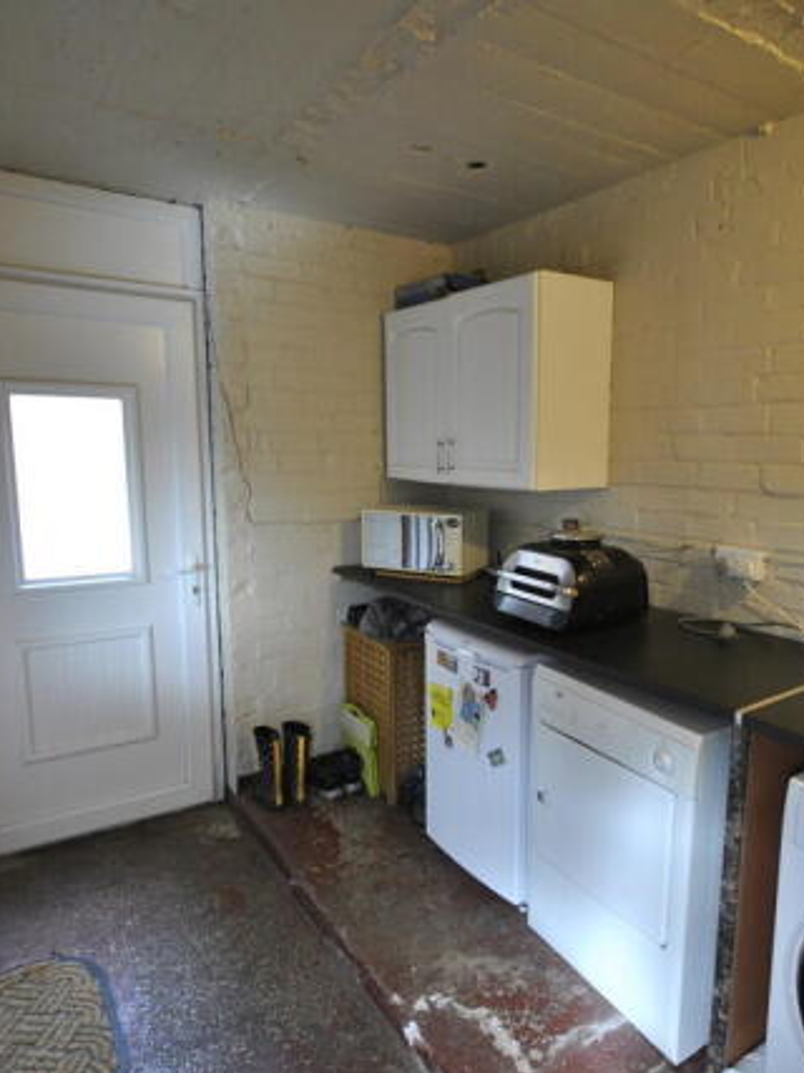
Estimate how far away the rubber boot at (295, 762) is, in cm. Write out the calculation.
Endpoints: (296, 719), (299, 804)
True size ~ 35.3 cm
Apparent size = sqrt((299 - 296)**2 + (804 - 719)**2) = 85 px
Focal length ~ 680 px
Distance = focal length * true size / apparent size = 680 * 35.3 / 85 = 282.4 cm
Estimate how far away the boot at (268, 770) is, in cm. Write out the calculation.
Endpoints: (265, 724), (279, 806)
True size ~ 34.5 cm
Apparent size = sqrt((279 - 265)**2 + (806 - 724)**2) = 83 px
Distance = focal length * true size / apparent size = 680 * 34.5 / 83 = 282.7 cm
